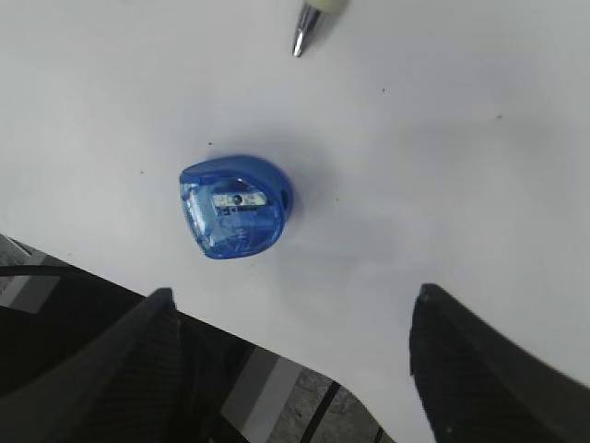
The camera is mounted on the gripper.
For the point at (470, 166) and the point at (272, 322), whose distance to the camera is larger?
The point at (272, 322) is deeper.
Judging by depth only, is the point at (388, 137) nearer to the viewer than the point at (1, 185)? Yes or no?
Yes.
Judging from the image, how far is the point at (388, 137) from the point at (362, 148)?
Around 1.0cm.
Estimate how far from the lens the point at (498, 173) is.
Estimated at 15.7cm.
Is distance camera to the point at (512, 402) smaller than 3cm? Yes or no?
No.
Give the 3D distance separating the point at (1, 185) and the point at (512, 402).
21.5cm
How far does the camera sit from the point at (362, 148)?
It's 16.3cm away.
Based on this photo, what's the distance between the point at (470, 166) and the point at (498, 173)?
That's roughly 1.0cm.
